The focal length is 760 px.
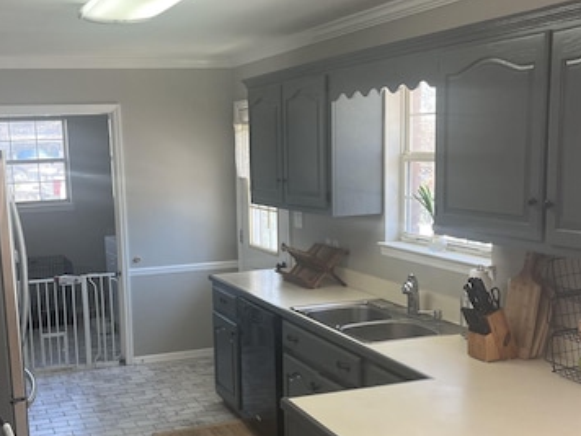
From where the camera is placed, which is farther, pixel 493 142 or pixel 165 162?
pixel 165 162

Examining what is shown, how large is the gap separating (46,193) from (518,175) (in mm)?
6516

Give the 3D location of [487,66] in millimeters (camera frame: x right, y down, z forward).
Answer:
(720, -558, 2997)

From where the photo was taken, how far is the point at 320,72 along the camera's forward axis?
421 centimetres

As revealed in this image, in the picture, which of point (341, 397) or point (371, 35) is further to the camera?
point (371, 35)

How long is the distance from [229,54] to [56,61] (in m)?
1.39

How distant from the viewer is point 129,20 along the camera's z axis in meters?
3.94

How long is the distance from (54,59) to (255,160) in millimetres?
1919

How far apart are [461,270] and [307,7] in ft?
5.29

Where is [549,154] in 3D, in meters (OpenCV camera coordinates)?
(0.87, -0.21, 2.74)

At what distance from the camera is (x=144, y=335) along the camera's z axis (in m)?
6.33

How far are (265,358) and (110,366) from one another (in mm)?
2325

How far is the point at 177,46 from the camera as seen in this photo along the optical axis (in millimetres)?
5633

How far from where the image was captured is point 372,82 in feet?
12.3

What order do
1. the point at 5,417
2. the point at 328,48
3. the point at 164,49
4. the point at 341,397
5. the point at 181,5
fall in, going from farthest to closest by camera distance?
the point at 164,49 > the point at 328,48 > the point at 181,5 > the point at 5,417 > the point at 341,397

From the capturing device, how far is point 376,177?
4.35 metres

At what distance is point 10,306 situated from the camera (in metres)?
3.27

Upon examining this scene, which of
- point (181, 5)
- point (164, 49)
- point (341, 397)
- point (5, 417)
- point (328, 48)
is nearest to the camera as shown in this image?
point (341, 397)

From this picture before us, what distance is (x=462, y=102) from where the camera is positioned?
3.14 m

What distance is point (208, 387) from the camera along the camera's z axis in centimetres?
569

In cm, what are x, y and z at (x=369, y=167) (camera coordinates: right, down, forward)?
(43, -27, 434)

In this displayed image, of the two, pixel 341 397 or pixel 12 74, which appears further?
pixel 12 74

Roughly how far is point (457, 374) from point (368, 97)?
1.85 meters
